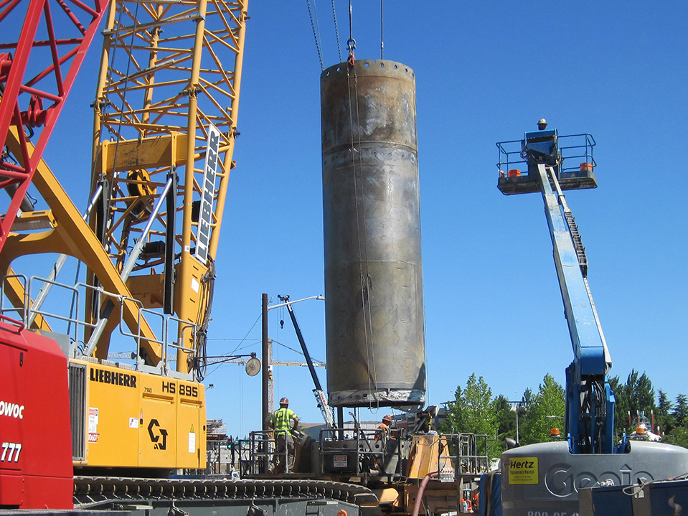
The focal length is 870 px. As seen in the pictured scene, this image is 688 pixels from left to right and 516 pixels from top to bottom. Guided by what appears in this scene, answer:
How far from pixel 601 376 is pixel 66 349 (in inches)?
287

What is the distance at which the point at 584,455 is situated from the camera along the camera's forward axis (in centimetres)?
1005

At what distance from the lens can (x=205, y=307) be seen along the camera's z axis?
18.8 meters

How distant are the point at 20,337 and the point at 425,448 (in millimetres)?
12448

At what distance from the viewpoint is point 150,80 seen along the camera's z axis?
20.7m

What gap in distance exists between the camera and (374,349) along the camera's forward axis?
1817 centimetres

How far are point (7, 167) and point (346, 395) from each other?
31.0ft

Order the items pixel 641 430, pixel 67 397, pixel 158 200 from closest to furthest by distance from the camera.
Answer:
1. pixel 67 397
2. pixel 641 430
3. pixel 158 200

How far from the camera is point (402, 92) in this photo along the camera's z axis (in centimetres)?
1956

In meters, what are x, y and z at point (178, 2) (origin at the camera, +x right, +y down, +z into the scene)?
(-3.96, -6.10, 20.85)

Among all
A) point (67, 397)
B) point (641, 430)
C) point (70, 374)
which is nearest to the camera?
point (67, 397)

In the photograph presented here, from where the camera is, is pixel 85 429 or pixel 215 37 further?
pixel 215 37

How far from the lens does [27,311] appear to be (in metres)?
9.54

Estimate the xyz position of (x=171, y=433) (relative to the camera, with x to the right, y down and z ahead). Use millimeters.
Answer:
(-2539, 2581, 12755)

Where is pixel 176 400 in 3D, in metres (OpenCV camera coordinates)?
(-2.48, 2.10, 12.84)

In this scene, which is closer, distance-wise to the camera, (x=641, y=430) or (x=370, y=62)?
(x=641, y=430)

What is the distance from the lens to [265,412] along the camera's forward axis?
27.6 metres

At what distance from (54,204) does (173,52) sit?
7.57 meters

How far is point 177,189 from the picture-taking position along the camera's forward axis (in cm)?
1905

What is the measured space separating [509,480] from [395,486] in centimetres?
805

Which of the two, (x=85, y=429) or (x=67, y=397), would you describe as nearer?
(x=67, y=397)

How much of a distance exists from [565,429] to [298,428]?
8.25 metres

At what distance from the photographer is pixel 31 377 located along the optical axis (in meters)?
7.16
